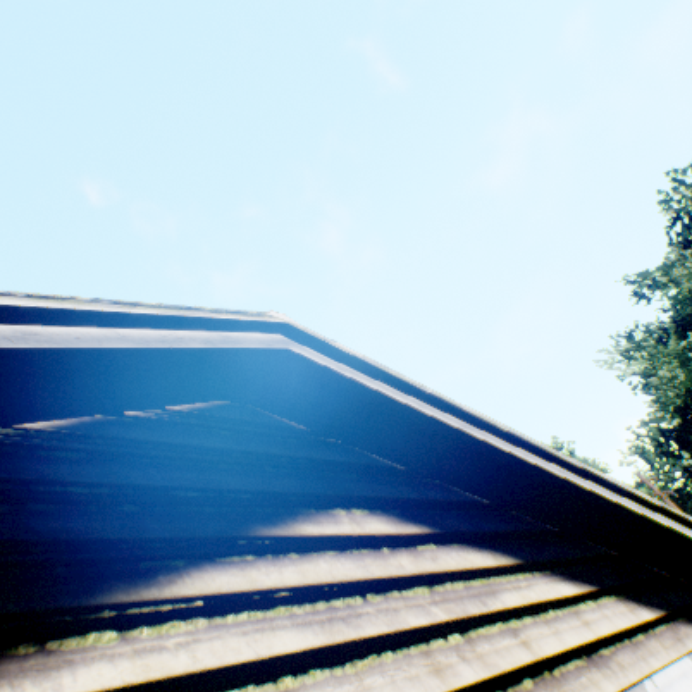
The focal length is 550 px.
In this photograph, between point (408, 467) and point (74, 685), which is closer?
point (74, 685)

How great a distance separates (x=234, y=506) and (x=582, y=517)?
337 cm

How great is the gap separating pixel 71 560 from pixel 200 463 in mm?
865

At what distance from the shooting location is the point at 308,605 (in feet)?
7.87

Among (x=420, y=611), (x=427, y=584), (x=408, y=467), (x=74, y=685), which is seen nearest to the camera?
(x=74, y=685)

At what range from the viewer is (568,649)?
3326 millimetres

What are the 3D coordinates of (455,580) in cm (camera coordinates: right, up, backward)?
(63, -136, -321)

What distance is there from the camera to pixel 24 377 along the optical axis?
83.1 inches

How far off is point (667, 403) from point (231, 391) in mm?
60503

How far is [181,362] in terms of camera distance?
2.54 meters

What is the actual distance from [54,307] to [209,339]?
2.65 feet

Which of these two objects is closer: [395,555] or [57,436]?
[57,436]

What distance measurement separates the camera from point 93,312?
7.01 ft

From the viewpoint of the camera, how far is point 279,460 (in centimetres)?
316

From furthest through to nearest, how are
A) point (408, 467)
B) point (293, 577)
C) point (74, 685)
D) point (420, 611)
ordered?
point (408, 467)
point (420, 611)
point (293, 577)
point (74, 685)

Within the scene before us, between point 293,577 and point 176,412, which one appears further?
point 176,412

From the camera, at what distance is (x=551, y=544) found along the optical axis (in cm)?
442

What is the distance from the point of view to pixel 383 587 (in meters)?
2.78

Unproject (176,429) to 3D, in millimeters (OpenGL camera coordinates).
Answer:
(-884, -438, -2836)

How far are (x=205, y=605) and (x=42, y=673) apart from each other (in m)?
0.62

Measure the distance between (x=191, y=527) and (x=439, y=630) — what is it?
1363mm

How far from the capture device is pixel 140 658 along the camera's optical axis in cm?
178

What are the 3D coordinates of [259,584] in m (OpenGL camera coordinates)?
(-0.37, -1.01, -2.33)
